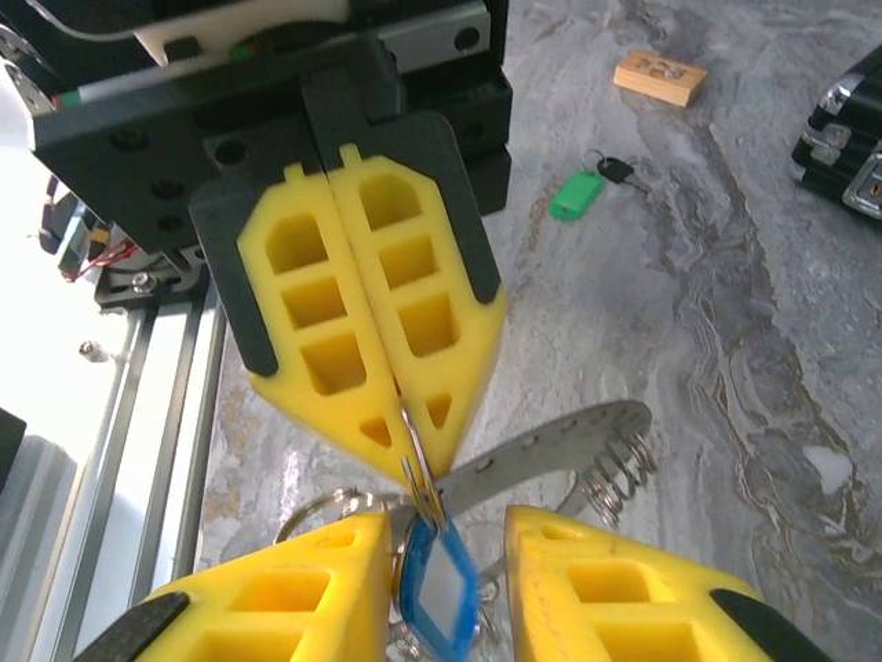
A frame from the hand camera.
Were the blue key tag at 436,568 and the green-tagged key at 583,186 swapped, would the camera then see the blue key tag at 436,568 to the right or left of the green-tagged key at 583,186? Right
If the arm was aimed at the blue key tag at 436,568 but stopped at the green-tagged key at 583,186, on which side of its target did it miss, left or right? Right
